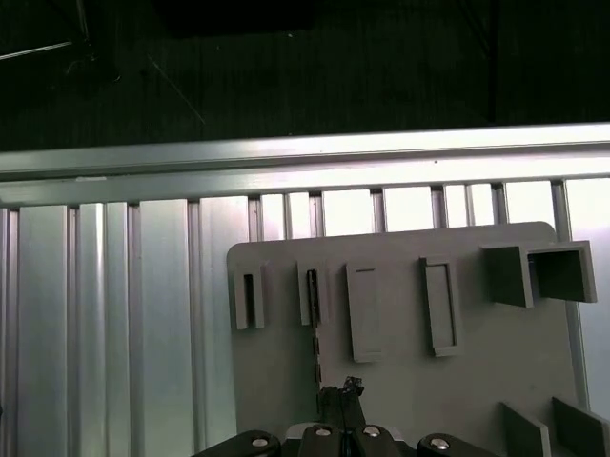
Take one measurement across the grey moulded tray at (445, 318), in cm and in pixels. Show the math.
Physical size: about 20.7 cm
Edge pixels: (234, 359), (567, 338)
Apparent size = sqrt((567 - 234)^2 + (359 - 338)^2) = 334 px
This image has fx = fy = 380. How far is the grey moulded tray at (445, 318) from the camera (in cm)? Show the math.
Distance = focal length * physical size / apparent size = 380 * 20.7 / 334 = 23.6 cm
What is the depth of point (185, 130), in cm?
105.6
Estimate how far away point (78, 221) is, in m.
0.242
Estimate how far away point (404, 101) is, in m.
1.062
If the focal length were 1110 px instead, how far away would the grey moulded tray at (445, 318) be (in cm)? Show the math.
Distance = focal length * physical size / apparent size = 1110 * 20.7 / 334 = 68.8 cm
